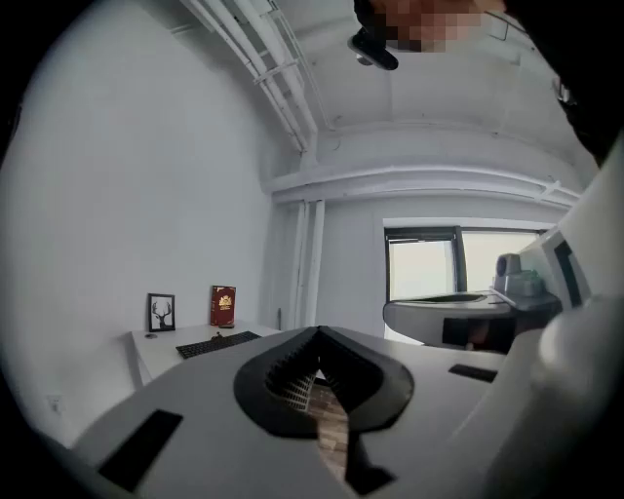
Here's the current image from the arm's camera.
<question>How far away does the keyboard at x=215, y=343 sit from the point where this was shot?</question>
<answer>55 cm</answer>
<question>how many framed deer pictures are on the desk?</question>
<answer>just one</answer>
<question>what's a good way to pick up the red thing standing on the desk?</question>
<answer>grip it gently by its sides near the middle and lift it straight up so it doesn't tip over.</answer>
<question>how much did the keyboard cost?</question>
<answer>i can't tell what the keyboard cost just from the photo.</answer>
